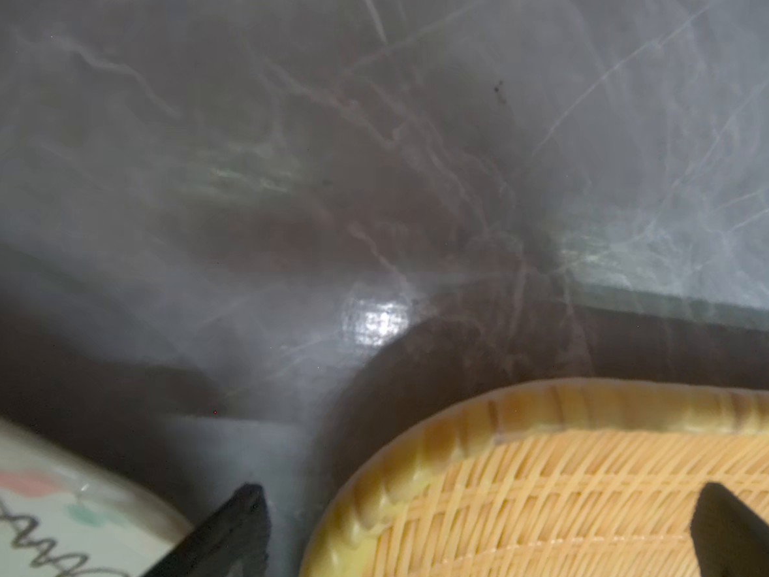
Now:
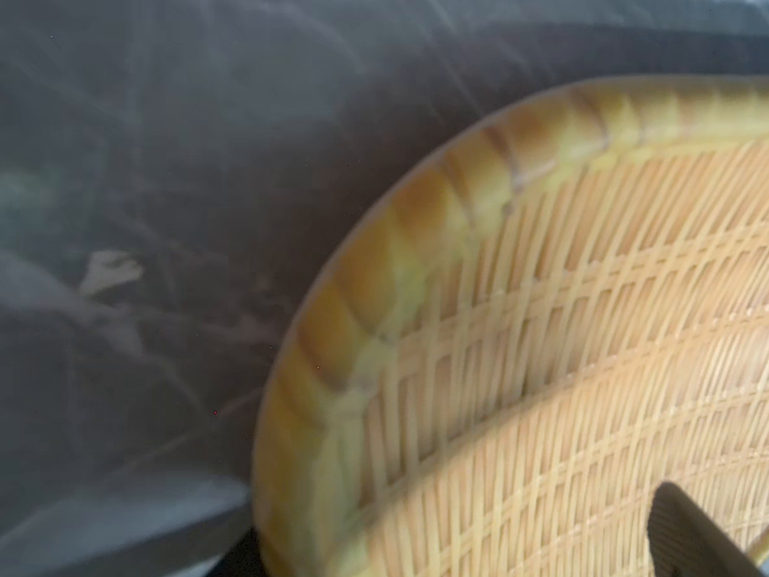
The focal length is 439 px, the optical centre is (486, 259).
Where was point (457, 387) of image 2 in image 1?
moved
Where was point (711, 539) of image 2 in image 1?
on the gripper
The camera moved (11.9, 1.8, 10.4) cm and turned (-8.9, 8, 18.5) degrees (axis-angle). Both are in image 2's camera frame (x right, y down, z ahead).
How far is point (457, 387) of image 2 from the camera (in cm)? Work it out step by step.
Same point in image 1: it moved, so can't triangulate
Depth ≈ 8.7 cm
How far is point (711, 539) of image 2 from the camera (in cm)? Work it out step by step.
Same point in image 1: it moves with the camera, so can't triangulate
Depth ≈ 7.7 cm
